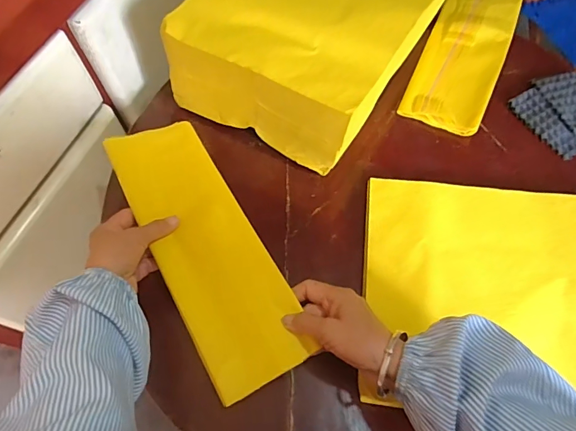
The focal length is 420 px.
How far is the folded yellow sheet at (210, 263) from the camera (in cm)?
49.9
